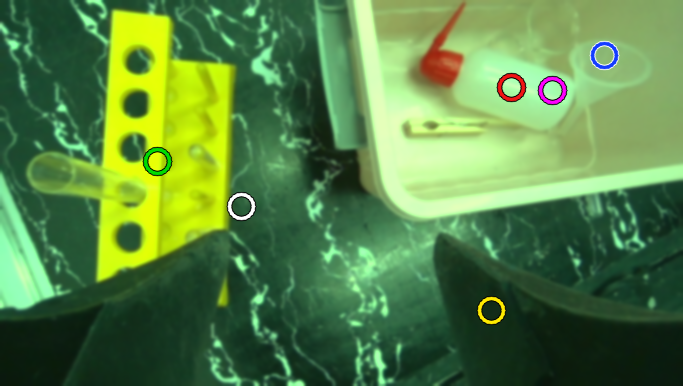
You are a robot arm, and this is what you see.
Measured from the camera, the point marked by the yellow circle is 4 inches away.
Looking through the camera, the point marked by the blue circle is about 14 inches away.
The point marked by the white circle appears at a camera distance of 14 inches.
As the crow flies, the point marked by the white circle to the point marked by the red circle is 11 inches.
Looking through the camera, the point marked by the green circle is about 10 inches away.
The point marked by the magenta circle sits 14 inches from the camera.
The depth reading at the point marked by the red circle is 13 inches.
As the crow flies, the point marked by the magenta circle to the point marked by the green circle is 15 inches.
